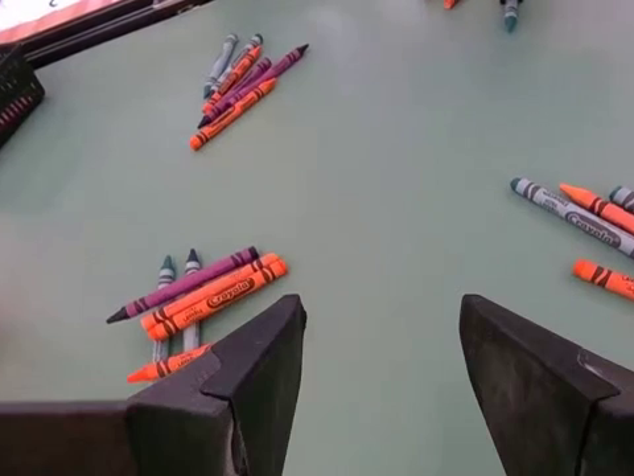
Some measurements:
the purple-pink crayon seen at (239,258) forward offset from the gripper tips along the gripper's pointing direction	5.8 inches
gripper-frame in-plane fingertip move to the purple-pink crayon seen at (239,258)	left 2.9 inches, down 1.8 inches
